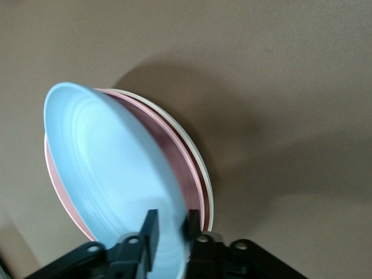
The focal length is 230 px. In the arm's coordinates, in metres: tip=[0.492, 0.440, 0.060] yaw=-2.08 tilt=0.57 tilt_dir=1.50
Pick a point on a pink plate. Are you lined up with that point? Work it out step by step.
Pink plate: at (177, 160)
Where the gripper would land: (192, 201)
Offset right in the picture: about -0.016 m
Offset up in the picture: about 0.032 m
Picture right, in the arm's axes = (cos(yaw), sin(yaw)) = (cos(-2.08), sin(-2.08)) = (-0.487, -0.873)
Picture up, in the arm's axes = (-sin(yaw), cos(yaw)) = (0.873, -0.487)
Move = offset right * picture right + offset up * picture up = -0.016 * (-0.487, -0.873) + 0.032 * (0.873, -0.487) = (0.036, -0.002) m
New position = tip + move = (0.492, 0.440) + (0.036, -0.002) = (0.528, 0.438) m
Length of the move = sqrt(0.036^2 + (-0.002)^2) = 0.036 m
Lined up (within 0.02 m)? 0.036 >= 0.02, so no
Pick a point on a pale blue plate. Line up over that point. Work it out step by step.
Pale blue plate: at (111, 168)
Where the gripper would land: (192, 201)
Offset right in the picture: about -0.086 m
Offset up in the picture: about 0.012 m
Picture right, in the arm's axes = (cos(yaw), sin(yaw)) = (cos(-2.08), sin(-2.08)) = (-0.487, -0.873)
Picture up, in the arm's axes = (-sin(yaw), cos(yaw)) = (0.873, -0.487)
Move = offset right * picture right + offset up * picture up = -0.086 * (-0.487, -0.873) + 0.012 * (0.873, -0.487) = (0.052, 0.069) m
New position = tip + move = (0.492, 0.440) + (0.052, 0.069) = (0.544, 0.509) m
Length of the move = sqrt(0.052^2 + 0.069^2) = 0.086 m
Already lined up (within 0.02 m)? 0.086 >= 0.02, so no
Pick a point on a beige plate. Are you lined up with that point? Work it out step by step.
Beige plate: at (200, 168)
Where the gripper would land: (192, 201)
Offset right in the picture: about 0.004 m
Offset up in the picture: about 0.027 m
Picture right, in the arm's axes = (cos(yaw), sin(yaw)) = (cos(-2.08), sin(-2.08)) = (-0.487, -0.873)
Picture up, in the arm's axes = (-sin(yaw), cos(yaw)) = (0.873, -0.487)
Move = offset right * picture right + offset up * picture up = 0.004 * (-0.487, -0.873) + 0.027 * (0.873, -0.487) = (0.022, -0.017) m
New position = tip + move = (0.492, 0.440) + (0.022, -0.017) = (0.514, 0.423) m
Length of the move = sqrt(0.022^2 + (-0.017)^2) = 0.028 m
Lined up (within 0.02 m)? 0.028 >= 0.02, so no
